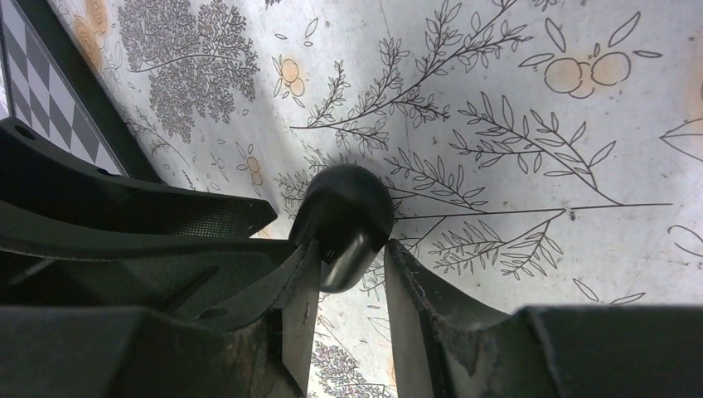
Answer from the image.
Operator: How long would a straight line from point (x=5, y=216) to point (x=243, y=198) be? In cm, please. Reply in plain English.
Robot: Estimated: 9 cm.
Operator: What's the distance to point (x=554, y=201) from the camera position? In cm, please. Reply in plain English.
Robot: Depth: 11 cm.
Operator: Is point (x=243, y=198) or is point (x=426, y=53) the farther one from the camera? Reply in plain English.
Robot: My answer is point (x=243, y=198).
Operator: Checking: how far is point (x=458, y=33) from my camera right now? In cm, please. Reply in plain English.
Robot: Somewhere near 11 cm.
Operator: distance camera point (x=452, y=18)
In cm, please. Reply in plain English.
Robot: Maybe 11 cm.
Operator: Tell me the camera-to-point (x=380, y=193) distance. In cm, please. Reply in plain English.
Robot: 14 cm, roughly.
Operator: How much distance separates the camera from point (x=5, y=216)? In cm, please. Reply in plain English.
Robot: Maybe 10 cm.
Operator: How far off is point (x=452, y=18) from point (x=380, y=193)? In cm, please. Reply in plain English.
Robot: Roughly 6 cm.
